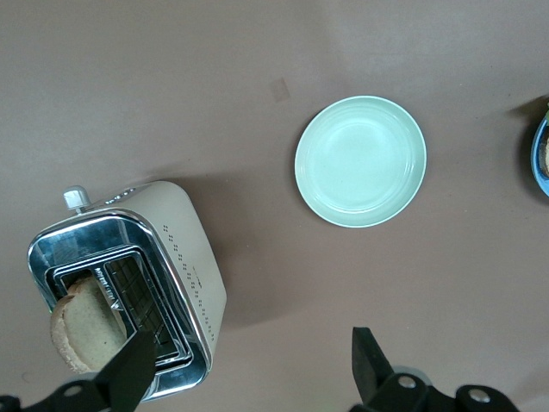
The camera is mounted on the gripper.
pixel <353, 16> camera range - 47.0cm
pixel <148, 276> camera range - 36.9cm
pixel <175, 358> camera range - 40.0cm
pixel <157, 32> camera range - 46.9cm
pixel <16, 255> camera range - 55.1cm
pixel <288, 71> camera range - 48.7cm
